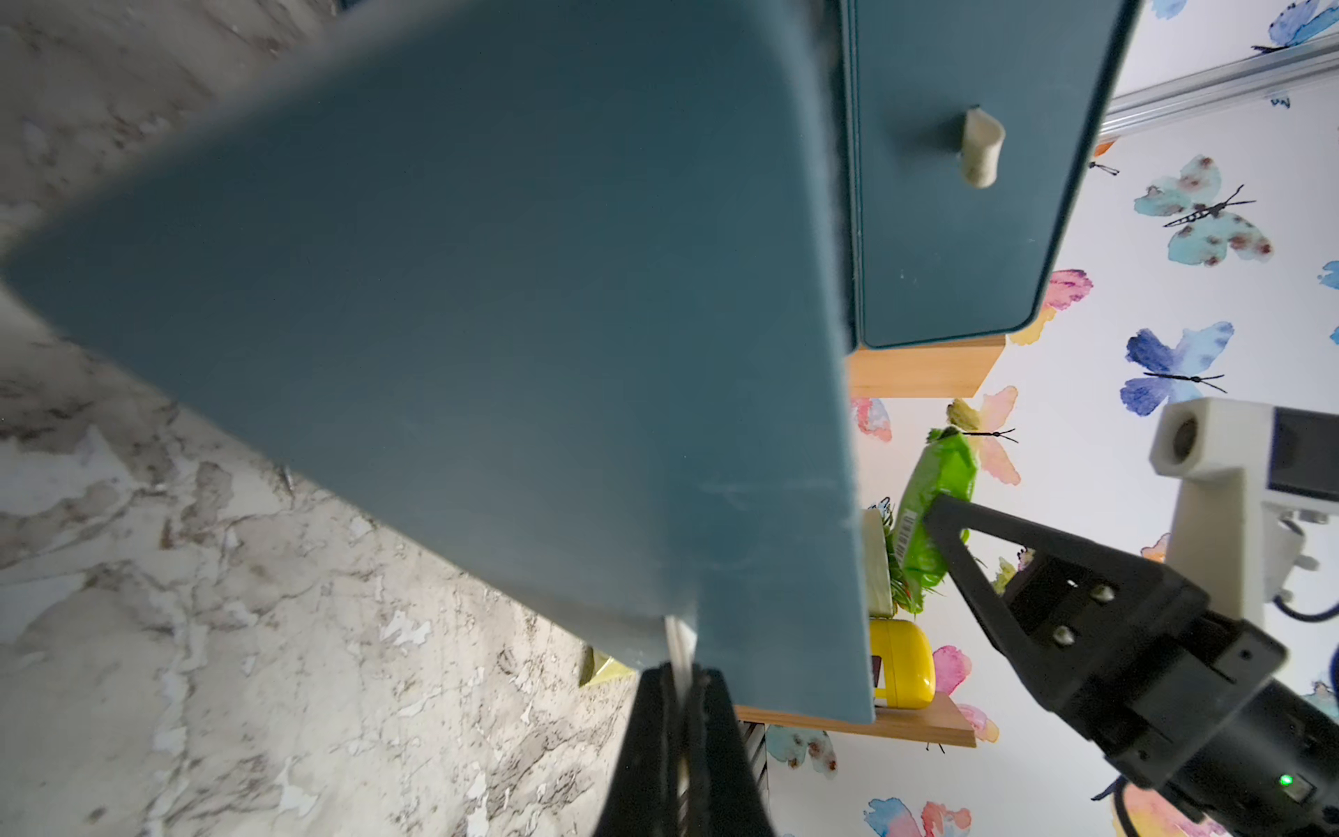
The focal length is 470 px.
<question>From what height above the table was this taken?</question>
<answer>13.9 cm.</answer>
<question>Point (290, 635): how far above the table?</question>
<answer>0.0 cm.</answer>
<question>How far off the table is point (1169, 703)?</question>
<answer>22.7 cm.</answer>
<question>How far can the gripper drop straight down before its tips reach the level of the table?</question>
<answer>10.2 cm.</answer>
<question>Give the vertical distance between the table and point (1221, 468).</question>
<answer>27.4 cm.</answer>
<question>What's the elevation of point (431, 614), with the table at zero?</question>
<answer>0.0 cm.</answer>
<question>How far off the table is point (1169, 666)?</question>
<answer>22.9 cm.</answer>
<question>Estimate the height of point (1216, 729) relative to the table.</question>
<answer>23.8 cm.</answer>
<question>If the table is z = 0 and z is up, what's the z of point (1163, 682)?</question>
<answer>22.6 cm.</answer>
